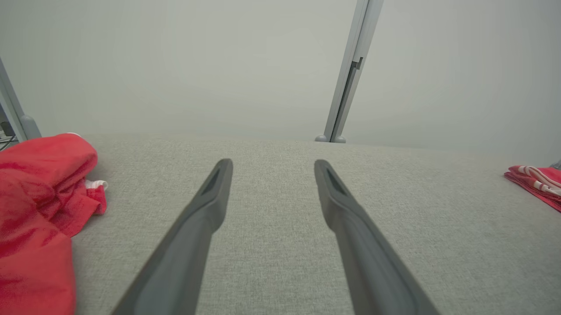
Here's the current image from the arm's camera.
**From the camera, how far is the point at [388, 139]?
A: 1.545 m
B: 0.778 m**
B: 0.778 m

**Which has the larger depth value, the point at [205, 47] or the point at [514, 214]?
A: the point at [205, 47]
B: the point at [514, 214]**
A: the point at [205, 47]

**what depth is the point at [486, 63] at
A: 0.648 m
B: 3.838 m
C: 1.173 m
D: 2.122 m**
A: 0.648 m

**Along the viewing direction, how far away is the point at [274, 134]?
A: 1.044 m
B: 0.731 m**
B: 0.731 m

**Please tell me the depth of the point at [105, 93] as seen from the camera.
A: 1.548 m
B: 0.633 m
C: 0.990 m**
B: 0.633 m

**Please give distance of the point at [514, 214] from the point at [105, 93].
A: 0.964 m
B: 0.542 m**
A: 0.964 m

**Please report the distance between the lens and the point at [489, 64].
A: 0.291 m
B: 0.435 m
C: 0.649 m
D: 0.968 m**
C: 0.649 m

**Estimate the true distance between the point at [388, 139] and the point at [486, 63].
A: 0.724 m
B: 1.413 m
C: 0.371 m**
C: 0.371 m

